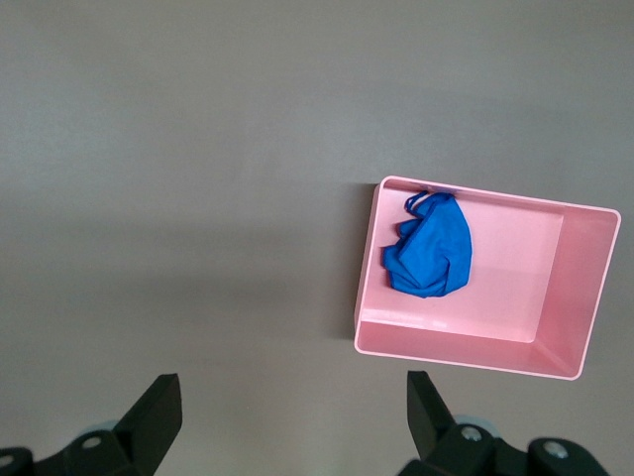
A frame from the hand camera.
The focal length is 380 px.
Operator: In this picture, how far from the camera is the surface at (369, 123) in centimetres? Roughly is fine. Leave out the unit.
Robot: 58
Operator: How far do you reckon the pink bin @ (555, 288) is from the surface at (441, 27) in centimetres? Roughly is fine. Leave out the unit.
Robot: 44
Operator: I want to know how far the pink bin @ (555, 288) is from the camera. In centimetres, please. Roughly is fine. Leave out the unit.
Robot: 60
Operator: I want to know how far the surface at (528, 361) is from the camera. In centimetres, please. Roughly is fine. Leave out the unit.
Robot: 57
